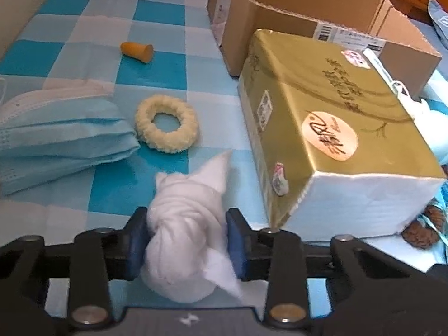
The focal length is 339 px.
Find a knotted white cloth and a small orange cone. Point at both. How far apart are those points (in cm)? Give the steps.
Knotted white cloth: pixel (188, 229), depth ≈ 11.7 cm
Small orange cone: pixel (138, 52), depth ≈ 26.7 cm
Gap across the image ≈ 10.8 cm
Depth gap = 26.7 − 11.7 = 15.0 cm
Straight-line distance = √(gap across the image² + depth gap²) = √(10.8² + 15.0²) = 18.5 cm
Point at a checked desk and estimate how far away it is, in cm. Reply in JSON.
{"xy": [48, 216], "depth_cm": 16.1}
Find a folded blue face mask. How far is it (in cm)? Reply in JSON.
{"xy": [53, 140], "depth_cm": 16.4}
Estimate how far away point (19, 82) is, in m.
0.232
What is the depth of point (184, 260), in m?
0.111
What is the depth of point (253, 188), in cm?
19.5
